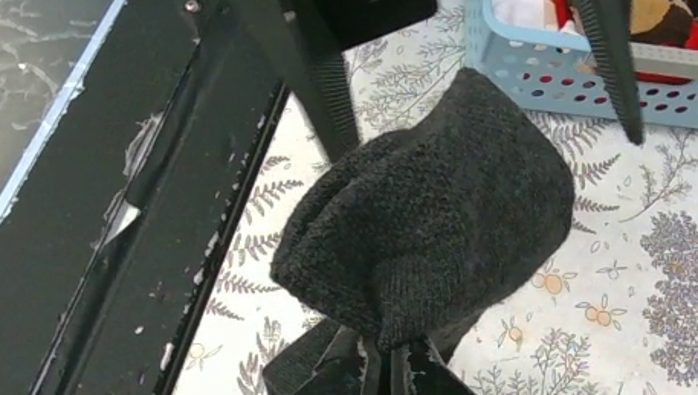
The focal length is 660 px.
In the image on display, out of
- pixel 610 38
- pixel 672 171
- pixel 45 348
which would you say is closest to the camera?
pixel 610 38

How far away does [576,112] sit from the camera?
45.7 cm

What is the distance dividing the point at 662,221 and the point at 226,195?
0.286 m

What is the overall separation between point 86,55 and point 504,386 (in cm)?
34.3

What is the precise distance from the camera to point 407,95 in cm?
46.5

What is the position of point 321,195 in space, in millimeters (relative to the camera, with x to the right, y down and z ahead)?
(-5, 0, 116)

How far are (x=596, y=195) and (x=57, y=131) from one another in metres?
0.350

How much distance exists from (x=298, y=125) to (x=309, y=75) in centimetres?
25.8

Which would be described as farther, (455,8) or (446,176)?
(455,8)

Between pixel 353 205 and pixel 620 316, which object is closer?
pixel 353 205

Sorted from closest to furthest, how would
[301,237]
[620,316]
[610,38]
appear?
[301,237] < [610,38] < [620,316]

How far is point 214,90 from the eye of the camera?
1.484ft

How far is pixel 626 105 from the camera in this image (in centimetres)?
17.3

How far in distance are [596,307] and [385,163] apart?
327 mm

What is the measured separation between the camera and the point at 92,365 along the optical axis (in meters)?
0.359

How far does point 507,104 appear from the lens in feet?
0.477

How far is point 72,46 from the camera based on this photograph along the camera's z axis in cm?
45.8

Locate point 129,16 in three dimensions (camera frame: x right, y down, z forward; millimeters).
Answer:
(-150, -124, 473)

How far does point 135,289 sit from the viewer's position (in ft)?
1.251

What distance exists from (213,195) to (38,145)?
11.1 cm

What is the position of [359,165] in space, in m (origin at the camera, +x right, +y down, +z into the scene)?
(0.002, -0.006, 0.118)

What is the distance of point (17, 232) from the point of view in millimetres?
390

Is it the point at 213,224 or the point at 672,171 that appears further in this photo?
the point at 672,171
